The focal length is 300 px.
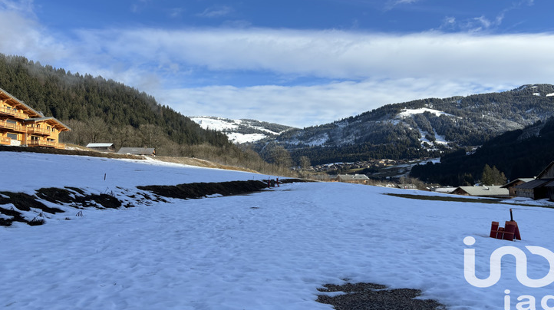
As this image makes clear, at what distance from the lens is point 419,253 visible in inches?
444

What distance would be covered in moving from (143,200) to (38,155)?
25.3 metres

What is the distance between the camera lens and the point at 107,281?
7.70m

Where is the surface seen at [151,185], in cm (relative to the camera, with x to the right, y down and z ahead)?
(-1251, 303, 3029)

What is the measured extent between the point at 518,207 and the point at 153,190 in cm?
4190

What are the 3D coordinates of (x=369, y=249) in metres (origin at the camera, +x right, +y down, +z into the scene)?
(3.60, 3.69, 11.84)

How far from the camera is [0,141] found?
5542cm

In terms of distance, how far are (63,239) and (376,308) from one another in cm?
1166

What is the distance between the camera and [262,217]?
1972 cm

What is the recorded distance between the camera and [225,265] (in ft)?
31.3

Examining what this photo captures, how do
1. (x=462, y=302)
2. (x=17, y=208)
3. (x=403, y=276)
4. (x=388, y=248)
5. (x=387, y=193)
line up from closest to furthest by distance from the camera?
(x=462, y=302) → (x=403, y=276) → (x=388, y=248) → (x=17, y=208) → (x=387, y=193)

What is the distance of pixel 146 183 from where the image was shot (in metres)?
30.6

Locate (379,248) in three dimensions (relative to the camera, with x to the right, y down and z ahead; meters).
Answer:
(4.07, 3.70, 12.07)

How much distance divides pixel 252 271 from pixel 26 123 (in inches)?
3110

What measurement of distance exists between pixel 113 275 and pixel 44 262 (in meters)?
2.70

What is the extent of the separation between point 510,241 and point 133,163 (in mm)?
53587

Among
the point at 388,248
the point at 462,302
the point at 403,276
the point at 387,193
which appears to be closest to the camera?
the point at 462,302

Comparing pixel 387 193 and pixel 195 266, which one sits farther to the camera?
pixel 387 193

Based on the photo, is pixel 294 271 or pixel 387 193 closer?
pixel 294 271

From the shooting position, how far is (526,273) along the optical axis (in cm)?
900

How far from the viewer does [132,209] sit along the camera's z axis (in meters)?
20.9

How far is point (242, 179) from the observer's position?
56130 millimetres

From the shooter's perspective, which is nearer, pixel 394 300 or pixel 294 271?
pixel 394 300
